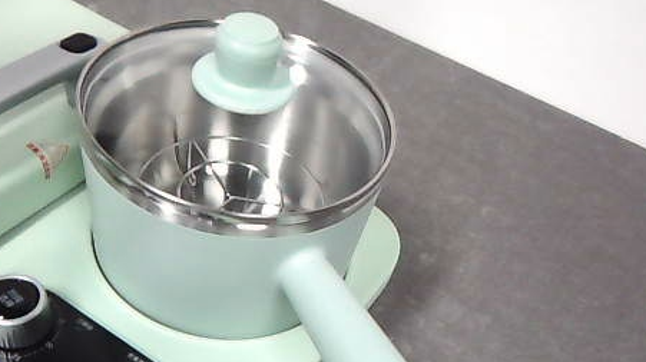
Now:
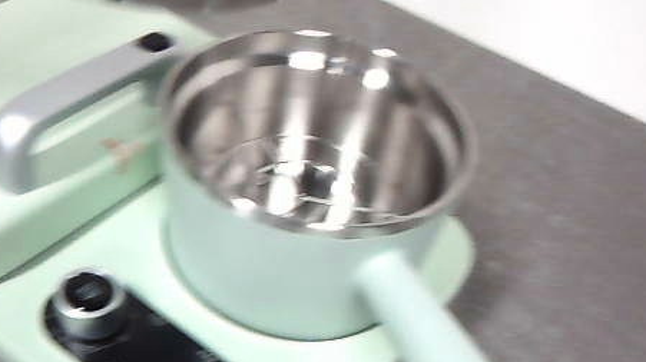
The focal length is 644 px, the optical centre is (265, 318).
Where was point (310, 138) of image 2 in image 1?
[235, 137]
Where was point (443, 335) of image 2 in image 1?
[361, 329]
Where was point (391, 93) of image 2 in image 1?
[311, 92]
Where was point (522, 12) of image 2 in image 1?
[450, 8]
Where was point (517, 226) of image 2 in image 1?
[448, 219]
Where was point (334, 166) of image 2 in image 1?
[261, 165]
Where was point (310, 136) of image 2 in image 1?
[235, 136]
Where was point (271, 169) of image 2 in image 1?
[201, 169]
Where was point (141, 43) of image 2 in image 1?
[65, 44]
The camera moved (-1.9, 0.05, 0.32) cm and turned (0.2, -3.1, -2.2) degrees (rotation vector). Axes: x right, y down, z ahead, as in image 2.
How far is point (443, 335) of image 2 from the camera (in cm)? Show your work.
Same point in image 1: (361, 329)
Lens distortion: small
Without the rotation = (361, 329) rotated by (-0.2, 3.1, 2.2) degrees = (396, 336)
Parallax in x = 396 - 443 = -47 px
Pixels from centre = 396 - 265 = 131 px
Depth = (focal length · move right - pixels from centre · move ahead) / parallax = (644 · (-1.9) - 131 · 0.32) / (-47) = (-1223.6 - 41.92) / (-47) = -1265.52 / (-47) = 26.9 cm
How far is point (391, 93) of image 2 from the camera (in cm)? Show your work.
Same point in image 1: (311, 92)
Lens distortion: small
Without the rotation = (311, 92) rotated by (-0.2, 3.1, 2.2) degrees = (355, 96)
Parallax in x = 355 - 391 = -36 px
Pixels from centre = 355 - 265 = 90 px
Depth = (focal length · move right - pixels from centre · move ahead) / parallax = (644 · (-1.9) - 90 · 0.32) / (-36) = (-1223.6 - 28.8) / (-36) = -1252.4 / (-36) = 34.8 cm
